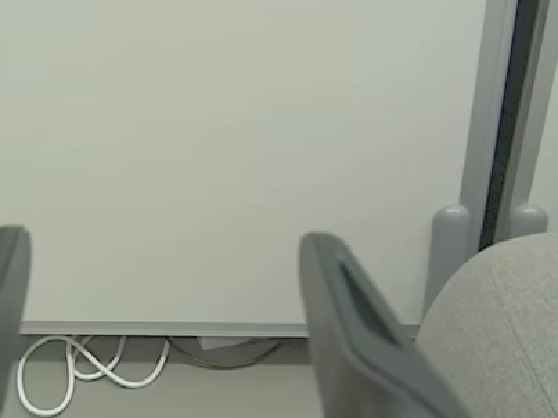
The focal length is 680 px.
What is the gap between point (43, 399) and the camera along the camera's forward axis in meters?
0.83

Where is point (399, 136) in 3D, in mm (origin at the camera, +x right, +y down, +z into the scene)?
(125, -78, 757)

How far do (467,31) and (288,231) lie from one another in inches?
11.16

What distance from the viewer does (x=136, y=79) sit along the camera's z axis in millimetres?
713

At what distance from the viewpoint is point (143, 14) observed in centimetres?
68.4

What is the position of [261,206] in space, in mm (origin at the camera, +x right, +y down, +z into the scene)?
(-24, -2, 786)

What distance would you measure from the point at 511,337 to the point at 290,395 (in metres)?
0.48

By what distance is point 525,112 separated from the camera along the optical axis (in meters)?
0.75

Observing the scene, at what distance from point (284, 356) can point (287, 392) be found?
7.1 centimetres

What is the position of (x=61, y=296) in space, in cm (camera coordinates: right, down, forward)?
(-27.8, 11.3, 82.8)

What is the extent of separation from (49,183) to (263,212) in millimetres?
253

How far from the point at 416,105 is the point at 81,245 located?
0.42 metres

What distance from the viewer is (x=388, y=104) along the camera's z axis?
29.16 inches

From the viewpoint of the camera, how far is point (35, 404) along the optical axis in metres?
0.81

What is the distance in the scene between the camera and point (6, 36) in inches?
26.96

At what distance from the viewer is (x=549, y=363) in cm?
39.3

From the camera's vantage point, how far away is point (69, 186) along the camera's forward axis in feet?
2.50

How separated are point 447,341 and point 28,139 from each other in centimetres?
50.2
